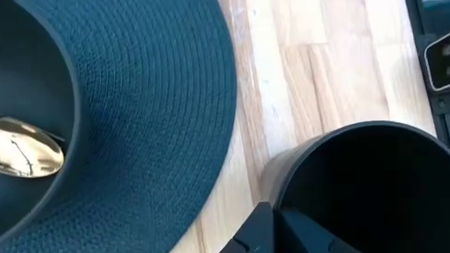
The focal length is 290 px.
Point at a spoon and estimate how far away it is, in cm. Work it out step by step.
Position in the image: (10, 146)
Endpoints: (2, 173), (20, 121)
Size in pixels = sqrt((20 - 2)**2 + (173 - 121)**2) = 55 px
Actual size ~ 3.4 cm
Depth = focal length * actual size / size in pixels = 290 * 3.4 / 55 = 17.9 cm
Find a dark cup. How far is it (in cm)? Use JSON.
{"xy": [371, 178], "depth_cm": 14.3}
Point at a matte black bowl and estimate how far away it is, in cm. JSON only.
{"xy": [18, 74], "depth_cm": 17.9}
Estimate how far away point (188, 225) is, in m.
0.213
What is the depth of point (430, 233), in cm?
11.7
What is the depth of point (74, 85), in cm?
14.1
